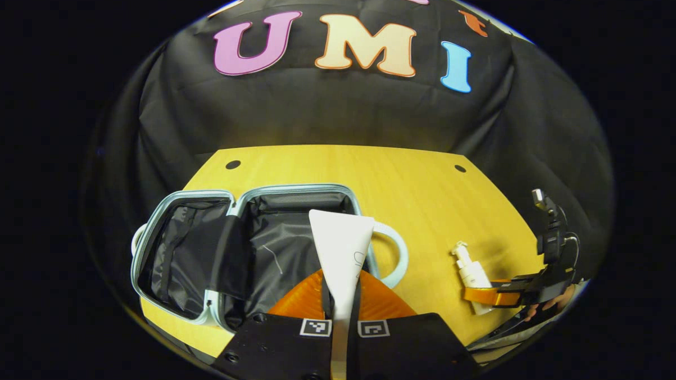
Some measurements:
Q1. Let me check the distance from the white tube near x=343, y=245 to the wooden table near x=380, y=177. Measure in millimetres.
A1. 421

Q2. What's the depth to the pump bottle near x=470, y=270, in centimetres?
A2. 24.1

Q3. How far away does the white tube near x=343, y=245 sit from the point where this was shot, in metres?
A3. 0.132

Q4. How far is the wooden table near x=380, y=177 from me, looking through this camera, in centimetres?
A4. 52.5

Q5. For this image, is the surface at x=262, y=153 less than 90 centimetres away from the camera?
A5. yes

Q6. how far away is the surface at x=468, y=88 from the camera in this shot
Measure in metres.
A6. 0.479

